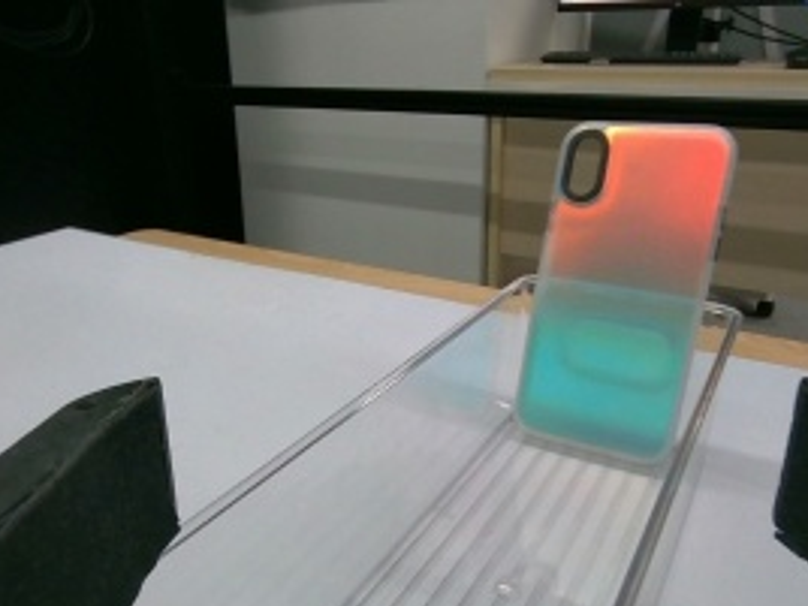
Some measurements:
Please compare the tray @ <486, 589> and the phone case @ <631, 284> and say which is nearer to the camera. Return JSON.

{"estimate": "tray"}

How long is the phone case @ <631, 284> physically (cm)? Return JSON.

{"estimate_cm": 14.7}

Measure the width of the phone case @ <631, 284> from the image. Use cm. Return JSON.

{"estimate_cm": 7.1}

